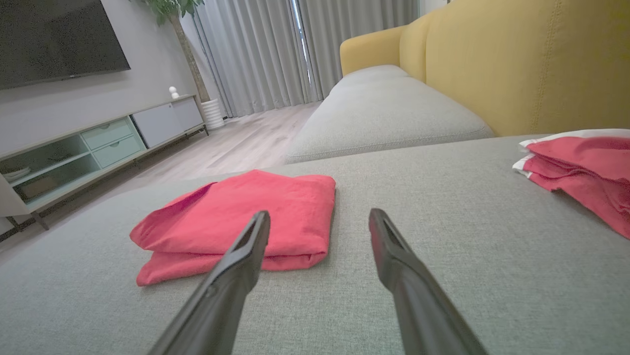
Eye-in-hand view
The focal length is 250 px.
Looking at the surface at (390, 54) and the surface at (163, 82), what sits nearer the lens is the surface at (390, 54).
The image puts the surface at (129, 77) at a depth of 248 centimetres.
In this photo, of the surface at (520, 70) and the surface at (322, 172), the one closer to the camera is the surface at (322, 172).
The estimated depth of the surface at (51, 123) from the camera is 180 centimetres.
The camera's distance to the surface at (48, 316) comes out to 24 centimetres.
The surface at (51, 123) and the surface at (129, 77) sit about 91 centimetres from each other.
